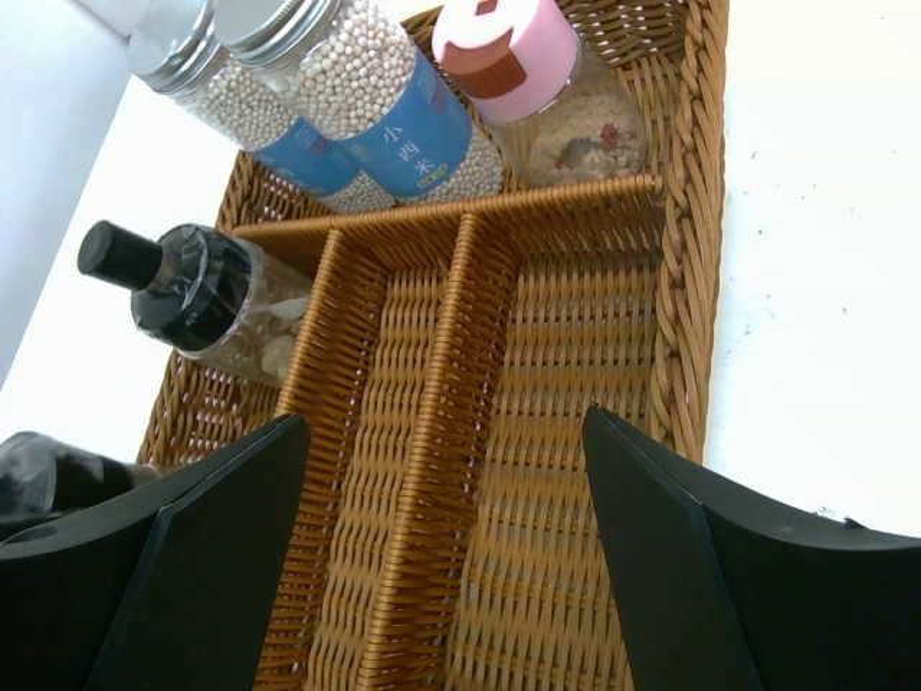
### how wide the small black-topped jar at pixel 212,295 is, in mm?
Close to 56 millimetres.

